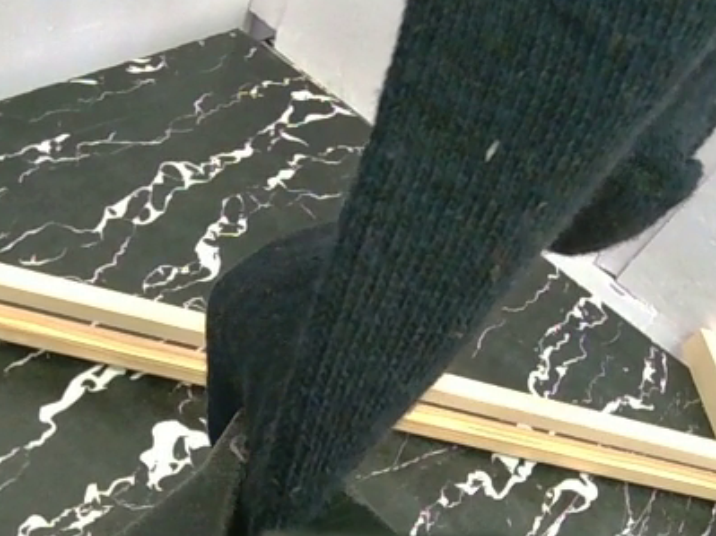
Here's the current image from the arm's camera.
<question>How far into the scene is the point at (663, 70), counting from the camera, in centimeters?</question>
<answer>Somewhere near 7.1 cm.</answer>
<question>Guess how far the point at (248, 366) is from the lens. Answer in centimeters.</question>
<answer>Around 12.7 cm.</answer>
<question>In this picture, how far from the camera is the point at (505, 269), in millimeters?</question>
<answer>Depth: 79 mm.</answer>
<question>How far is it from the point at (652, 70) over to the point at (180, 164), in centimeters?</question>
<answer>approx 48.2 cm</answer>
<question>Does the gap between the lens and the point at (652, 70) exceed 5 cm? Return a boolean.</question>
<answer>True</answer>
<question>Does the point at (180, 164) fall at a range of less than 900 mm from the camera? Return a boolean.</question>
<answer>True</answer>
